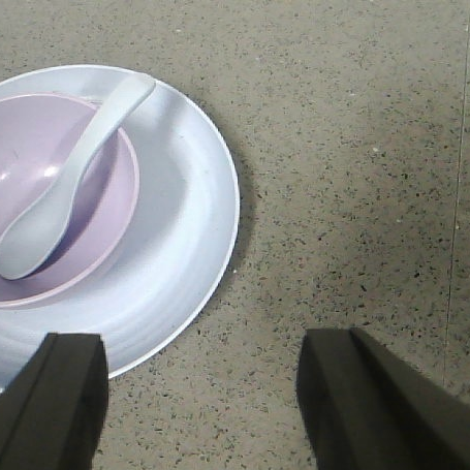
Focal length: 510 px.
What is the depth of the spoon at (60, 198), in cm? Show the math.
Actual size ≈ 15.0 cm
Edges: (2, 275), (153, 79)
Apparent size = √((153 - 2)² + (275 - 79)²) = 247 px
Distance from the camera = focal length × actual size / apparent size = 510 × 15.0 / 247 = 31.0 cm
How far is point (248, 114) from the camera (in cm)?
37.7
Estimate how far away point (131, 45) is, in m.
0.42
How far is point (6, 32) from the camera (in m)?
0.43
